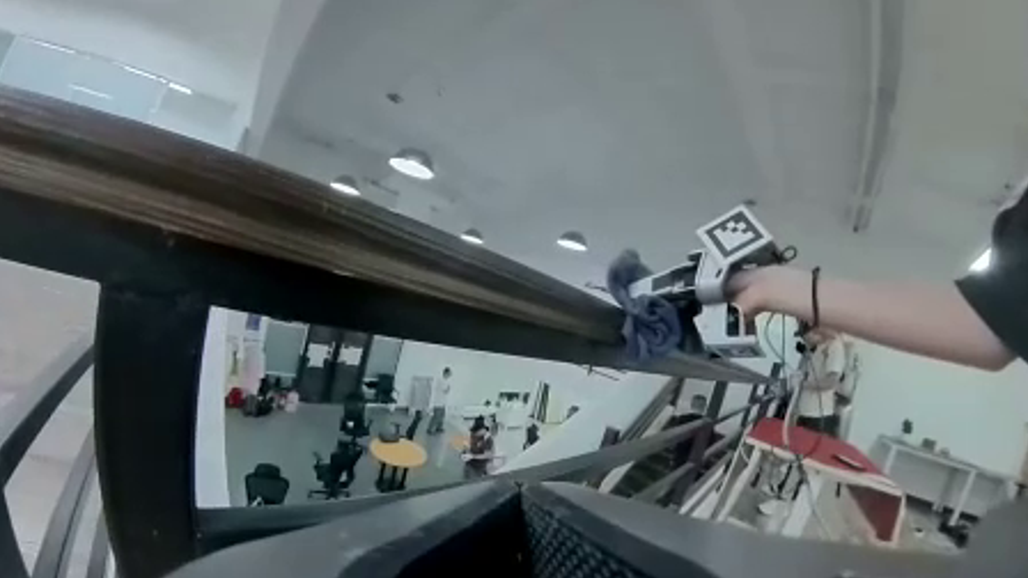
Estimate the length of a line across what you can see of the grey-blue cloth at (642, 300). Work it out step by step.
Physical size ≈ 15.3 cm
Opposite edges: (628, 250), (659, 356)
Apparent size = sqrt((659 - 628)^2 + (356 - 250)^2) = 110 px
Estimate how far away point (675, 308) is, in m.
0.427
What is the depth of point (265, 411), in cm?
658.0
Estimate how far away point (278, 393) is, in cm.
706.1
